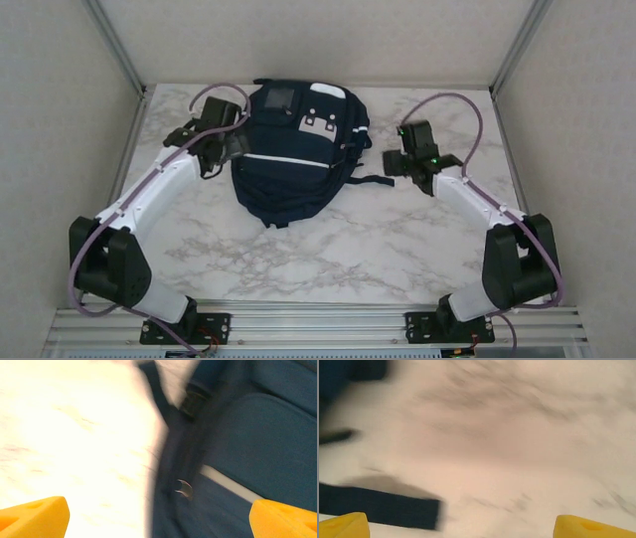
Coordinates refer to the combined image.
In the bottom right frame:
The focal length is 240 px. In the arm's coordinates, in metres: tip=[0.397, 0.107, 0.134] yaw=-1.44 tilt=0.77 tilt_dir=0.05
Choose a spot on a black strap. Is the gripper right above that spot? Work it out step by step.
Black strap: at (356, 502)
Spot straight below the gripper: (450, 517)
Error right in the image: about -0.078 m
Error up in the image: about 0.011 m
Image right, in the arm's axes = (cos(yaw), sin(yaw)) = (cos(-1.44), sin(-1.44)) = (0.130, -0.991)
Image up, in the arm's axes = (-sin(yaw), cos(yaw)) = (0.991, 0.130)
Move = error right * image right + error up * image up = -0.078 * (0.130, -0.991) + 0.011 * (0.991, 0.130) = (0.001, 0.079) m
Target = tip + move = (0.397, 0.107) + (0.001, 0.079) = (0.398, 0.186) m
Length of the move = sqrt(0.001^2 + 0.079^2) = 0.079 m
Lined up (within 0.02 m)? 0.079 >= 0.02, so no
